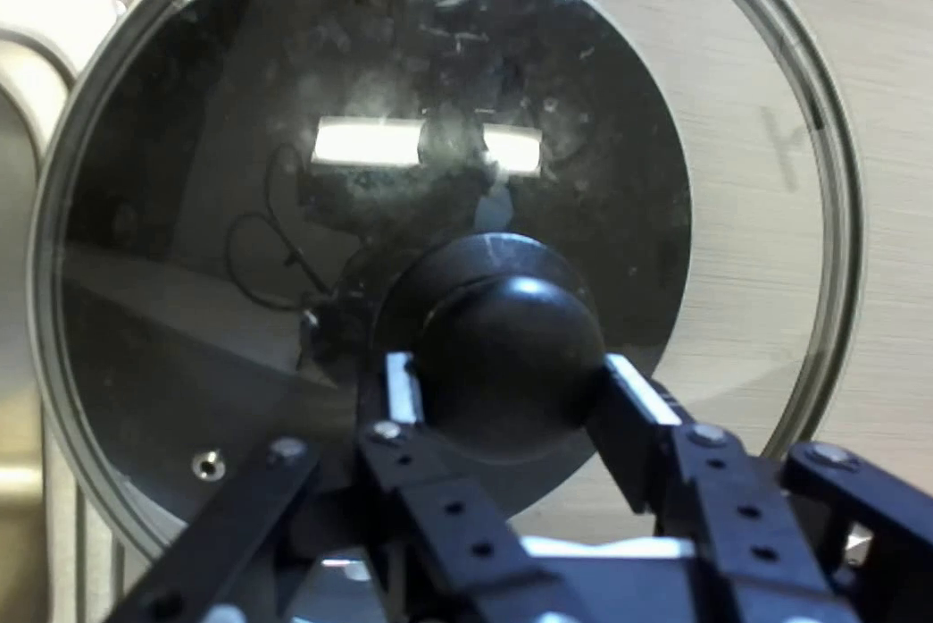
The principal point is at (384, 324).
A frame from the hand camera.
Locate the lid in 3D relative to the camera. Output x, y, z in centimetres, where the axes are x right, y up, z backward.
[-2.5, 5.5, -19.2]
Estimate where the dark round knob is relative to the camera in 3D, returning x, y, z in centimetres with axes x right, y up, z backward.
[2.8, -0.5, -14.6]
